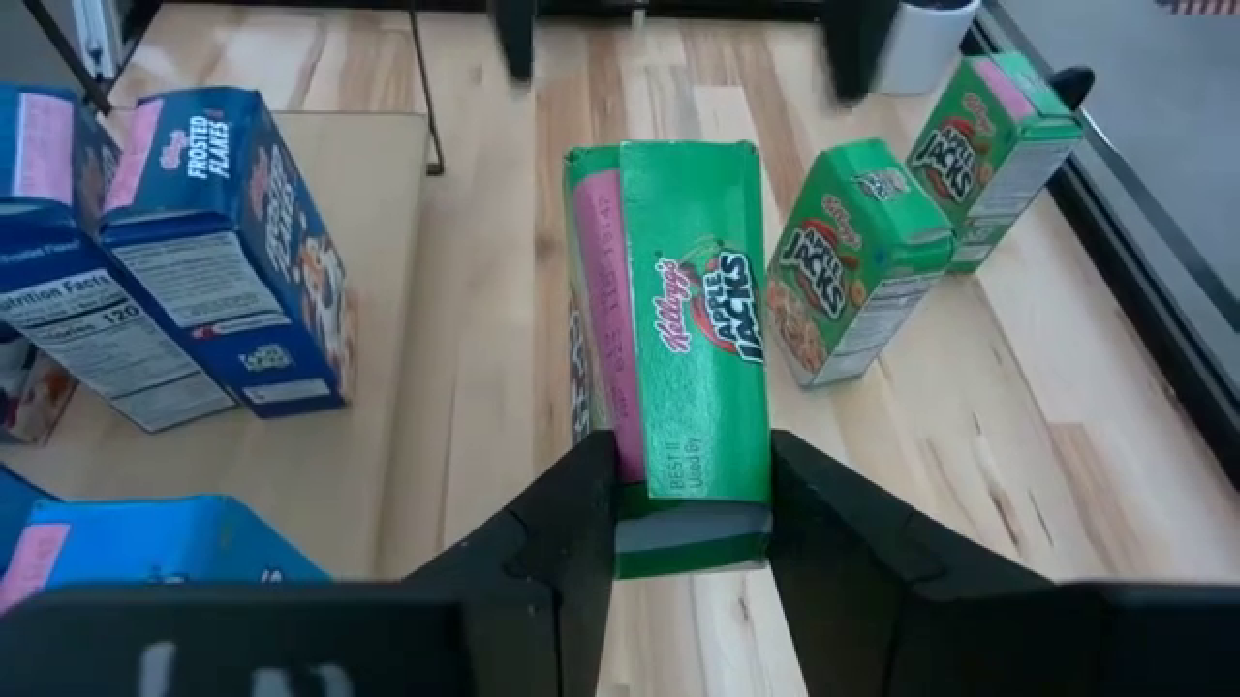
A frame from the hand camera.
If you guide a person facing the camera toward the blue cereal box at (x=217, y=239) by clock directions, with 12 straight ahead, is it closer to 3 o'clock or 9 o'clock?
A) 9 o'clock
B) 3 o'clock
B
Suppose the right side of the image were blacked out. Would the blue cereal box at (x=217, y=239) be hidden?
A) no
B) yes
A
